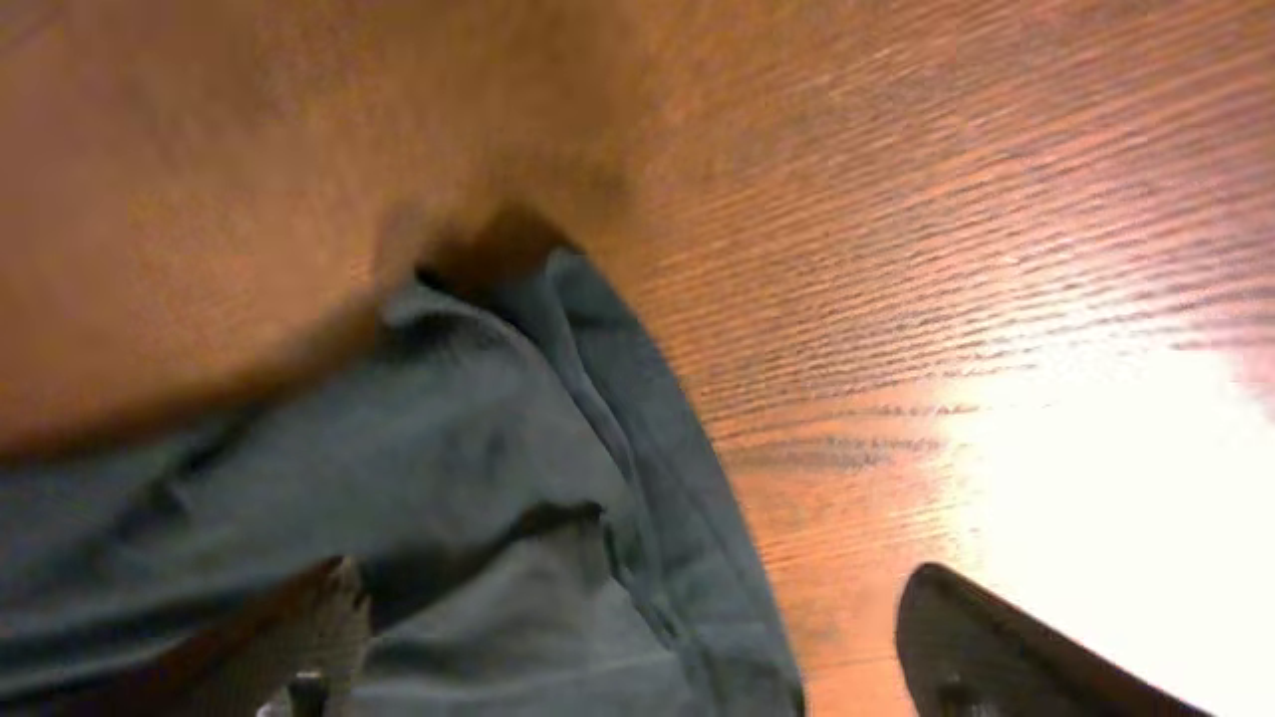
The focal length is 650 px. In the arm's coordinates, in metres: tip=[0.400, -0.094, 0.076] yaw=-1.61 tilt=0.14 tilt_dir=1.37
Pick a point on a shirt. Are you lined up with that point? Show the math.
Shirt: at (461, 520)
Where the gripper would land: (678, 360)
Offset right in the picture: about -0.068 m
Offset up in the picture: about -0.061 m
Picture right, in the arm's axes = (cos(yaw), sin(yaw)) = (cos(-1.61), sin(-1.61)) = (-0.039, -0.999)
Picture up, in the arm's axes = (-sin(yaw), cos(yaw)) = (0.999, -0.039)
Move = offset right * picture right + offset up * picture up = -0.068 * (-0.039, -0.999) + (-0.061) * (0.999, -0.039) = (-0.058, 0.070) m
Target = tip + move = (0.400, -0.094) + (-0.058, 0.070) = (0.342, -0.024) m
Length of the move = sqrt((-0.058)^2 + 0.070^2) = 0.091 m
Lined up (within 0.02 m)? 0.091 >= 0.02, so no
